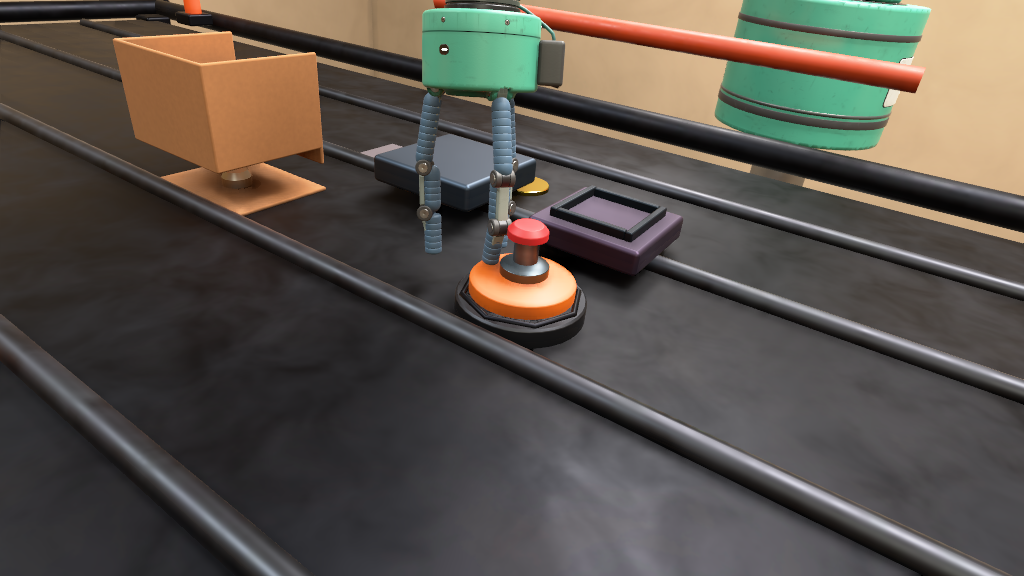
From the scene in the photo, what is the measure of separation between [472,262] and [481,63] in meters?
0.21

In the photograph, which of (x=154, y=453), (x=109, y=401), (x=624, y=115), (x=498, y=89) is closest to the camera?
(x=154, y=453)

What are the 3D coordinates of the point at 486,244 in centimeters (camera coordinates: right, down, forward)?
(-2.3, -3.8, 52.7)

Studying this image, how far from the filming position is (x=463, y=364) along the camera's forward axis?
47.1 centimetres

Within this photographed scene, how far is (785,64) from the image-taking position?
3.048 ft

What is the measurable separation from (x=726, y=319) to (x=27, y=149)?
0.90 metres

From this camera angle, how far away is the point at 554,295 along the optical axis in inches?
19.84

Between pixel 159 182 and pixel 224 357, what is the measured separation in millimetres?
353

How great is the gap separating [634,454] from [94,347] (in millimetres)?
407

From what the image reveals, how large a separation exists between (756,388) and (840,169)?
61.8 cm

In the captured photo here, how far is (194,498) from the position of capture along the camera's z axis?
32.4 centimetres

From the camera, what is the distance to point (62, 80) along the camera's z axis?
3.591 feet

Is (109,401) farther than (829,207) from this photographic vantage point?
No

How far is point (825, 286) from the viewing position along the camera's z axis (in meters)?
0.64

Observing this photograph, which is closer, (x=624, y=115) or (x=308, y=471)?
(x=308, y=471)

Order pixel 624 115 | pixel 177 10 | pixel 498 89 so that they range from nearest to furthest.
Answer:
pixel 498 89 → pixel 624 115 → pixel 177 10

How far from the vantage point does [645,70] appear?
11.635 feet

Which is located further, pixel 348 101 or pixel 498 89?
pixel 348 101

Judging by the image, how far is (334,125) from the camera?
1.00 m

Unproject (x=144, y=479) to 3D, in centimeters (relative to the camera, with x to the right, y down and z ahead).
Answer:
(-20.8, 10.9, 33.8)

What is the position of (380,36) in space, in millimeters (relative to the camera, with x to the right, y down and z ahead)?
(-1014, -1940, 4592)

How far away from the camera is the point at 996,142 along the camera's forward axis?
276.1cm

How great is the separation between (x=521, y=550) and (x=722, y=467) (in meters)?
0.15
